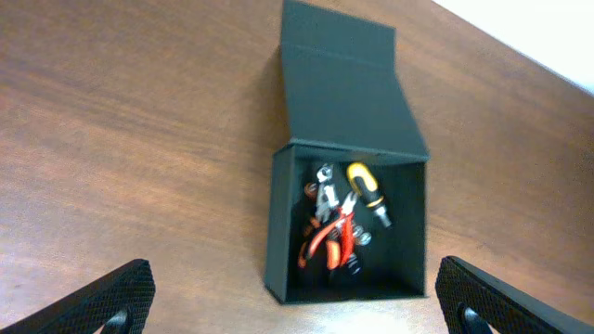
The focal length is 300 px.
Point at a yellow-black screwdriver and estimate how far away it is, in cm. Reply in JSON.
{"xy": [364, 184], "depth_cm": 43.4}
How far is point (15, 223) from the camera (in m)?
0.325
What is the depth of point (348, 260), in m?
0.427
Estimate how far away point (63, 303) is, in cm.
6.5
